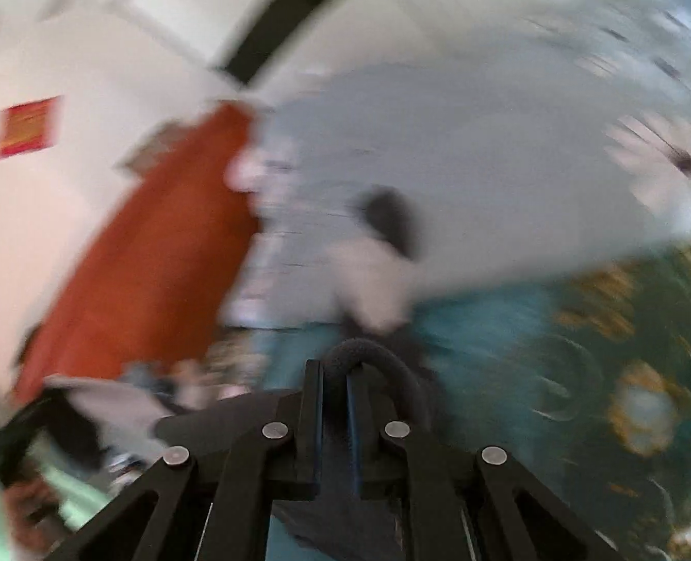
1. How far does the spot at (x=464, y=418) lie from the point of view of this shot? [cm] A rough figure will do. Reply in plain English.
By my estimate, the spot at (x=464, y=418) is 33 centimeters from the camera.
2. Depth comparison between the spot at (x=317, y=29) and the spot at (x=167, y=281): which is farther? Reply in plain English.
Of the spot at (x=317, y=29) and the spot at (x=167, y=281), the one farther from the camera is the spot at (x=317, y=29).
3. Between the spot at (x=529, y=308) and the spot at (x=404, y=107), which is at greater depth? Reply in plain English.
Between the spot at (x=529, y=308) and the spot at (x=404, y=107), the greater distance from the camera belongs to the spot at (x=404, y=107).
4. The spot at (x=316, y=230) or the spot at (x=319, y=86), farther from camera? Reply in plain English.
Between the spot at (x=316, y=230) and the spot at (x=319, y=86), the one lying at greater depth is the spot at (x=319, y=86).
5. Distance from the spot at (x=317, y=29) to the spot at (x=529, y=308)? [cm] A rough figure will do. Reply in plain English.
Taking depth into account, the spot at (x=529, y=308) and the spot at (x=317, y=29) are 161 centimeters apart.
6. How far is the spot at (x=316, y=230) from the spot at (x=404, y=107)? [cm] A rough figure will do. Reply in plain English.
Taking depth into account, the spot at (x=316, y=230) and the spot at (x=404, y=107) are 49 centimeters apart.
